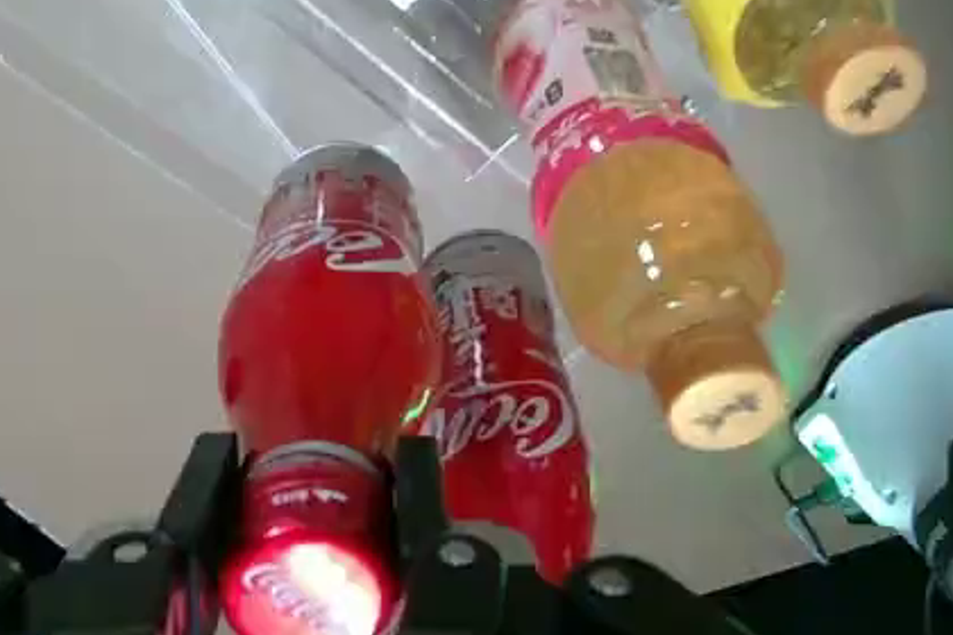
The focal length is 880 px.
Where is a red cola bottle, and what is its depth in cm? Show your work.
Location: (330, 352)
Endpoints: (225, 404), (423, 404)
Span in pixels = 423 − 225 = 198 px
Real span ≈ 3.7 cm
Depth = focal length × real span ÷ span in pixels = 880 × 3.7 ÷ 198 = 16.4 cm
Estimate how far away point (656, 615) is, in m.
0.095
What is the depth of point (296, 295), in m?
0.176
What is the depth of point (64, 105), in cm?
50.3
